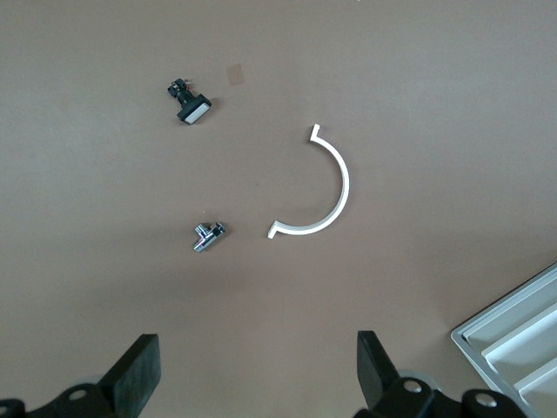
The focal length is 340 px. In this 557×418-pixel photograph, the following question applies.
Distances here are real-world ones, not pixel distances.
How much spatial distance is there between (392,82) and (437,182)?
0.175 metres

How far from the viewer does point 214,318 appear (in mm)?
597

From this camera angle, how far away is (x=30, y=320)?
0.608 m

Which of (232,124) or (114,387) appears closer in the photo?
(114,387)

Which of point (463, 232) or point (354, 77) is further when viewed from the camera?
point (463, 232)

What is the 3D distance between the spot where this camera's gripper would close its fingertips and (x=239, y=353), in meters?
0.487

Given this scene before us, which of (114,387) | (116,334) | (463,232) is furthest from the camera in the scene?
(116,334)

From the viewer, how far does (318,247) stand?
0.569 meters

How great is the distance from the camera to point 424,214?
55.3 centimetres

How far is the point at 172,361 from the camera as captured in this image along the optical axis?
0.615 meters

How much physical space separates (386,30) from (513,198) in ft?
1.104

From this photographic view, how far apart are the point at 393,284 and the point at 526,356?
0.684 ft

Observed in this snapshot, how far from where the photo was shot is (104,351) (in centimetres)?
61.5

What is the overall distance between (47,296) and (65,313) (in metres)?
0.043

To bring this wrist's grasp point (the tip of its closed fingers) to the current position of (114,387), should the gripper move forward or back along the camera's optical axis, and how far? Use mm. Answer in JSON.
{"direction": "back", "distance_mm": 51}

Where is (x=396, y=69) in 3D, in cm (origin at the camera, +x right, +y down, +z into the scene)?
(17.7, -22.1, 51.6)

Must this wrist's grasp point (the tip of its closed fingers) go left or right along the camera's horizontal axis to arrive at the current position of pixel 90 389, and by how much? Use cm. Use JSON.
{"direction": "left", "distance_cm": 5.0}

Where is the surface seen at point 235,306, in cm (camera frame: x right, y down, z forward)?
(-8.0, 16.4, 59.2)

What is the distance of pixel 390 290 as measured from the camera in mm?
578

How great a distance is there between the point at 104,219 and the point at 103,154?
4.32 inches

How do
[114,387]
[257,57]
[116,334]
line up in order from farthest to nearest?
1. [116,334]
2. [257,57]
3. [114,387]

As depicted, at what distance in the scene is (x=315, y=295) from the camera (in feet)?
1.916

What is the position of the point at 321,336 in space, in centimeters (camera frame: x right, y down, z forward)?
(7.2, 21.9, 59.7)

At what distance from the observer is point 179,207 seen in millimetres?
564

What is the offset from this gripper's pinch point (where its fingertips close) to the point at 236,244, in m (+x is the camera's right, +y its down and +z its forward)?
(-0.066, -0.009, 0.408)

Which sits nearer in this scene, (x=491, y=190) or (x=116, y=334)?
(x=491, y=190)

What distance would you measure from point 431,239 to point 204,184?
388 millimetres
